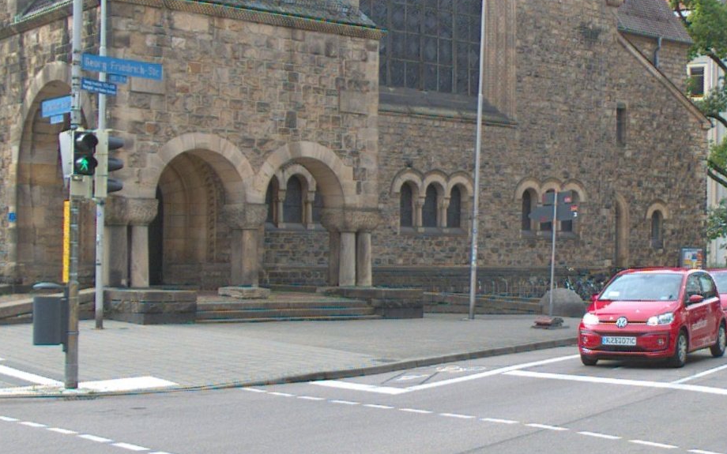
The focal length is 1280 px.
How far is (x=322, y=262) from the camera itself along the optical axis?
129 feet

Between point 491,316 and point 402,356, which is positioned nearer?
point 402,356

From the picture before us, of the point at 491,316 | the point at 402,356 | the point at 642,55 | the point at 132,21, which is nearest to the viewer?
the point at 402,356

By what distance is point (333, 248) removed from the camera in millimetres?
31716

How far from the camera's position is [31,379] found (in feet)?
58.6

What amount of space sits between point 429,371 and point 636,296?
4219mm

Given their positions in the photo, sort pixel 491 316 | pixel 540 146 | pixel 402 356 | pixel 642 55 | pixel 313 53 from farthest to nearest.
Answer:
pixel 642 55 → pixel 540 146 → pixel 491 316 → pixel 313 53 → pixel 402 356

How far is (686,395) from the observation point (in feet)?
49.5

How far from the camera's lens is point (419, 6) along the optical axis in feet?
140

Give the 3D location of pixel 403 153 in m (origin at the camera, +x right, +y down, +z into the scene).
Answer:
(1.30, -2.24, 41.19)

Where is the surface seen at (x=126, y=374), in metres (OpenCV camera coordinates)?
(-3.34, 1.99, 18.26)

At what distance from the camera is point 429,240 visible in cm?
4170

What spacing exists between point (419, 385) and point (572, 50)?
100ft

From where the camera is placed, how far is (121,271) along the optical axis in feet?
91.4

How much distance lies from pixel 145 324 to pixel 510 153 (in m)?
20.6

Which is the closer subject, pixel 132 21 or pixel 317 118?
pixel 132 21

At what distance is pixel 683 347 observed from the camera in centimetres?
1915

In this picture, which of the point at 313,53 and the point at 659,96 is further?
the point at 659,96

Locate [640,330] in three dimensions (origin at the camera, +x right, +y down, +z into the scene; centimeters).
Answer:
(418, 148, 1898)

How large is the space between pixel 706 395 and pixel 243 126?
54.3ft

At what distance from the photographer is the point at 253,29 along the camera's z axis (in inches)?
1170

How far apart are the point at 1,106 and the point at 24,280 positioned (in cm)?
427

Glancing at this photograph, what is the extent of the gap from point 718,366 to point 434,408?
6753 millimetres
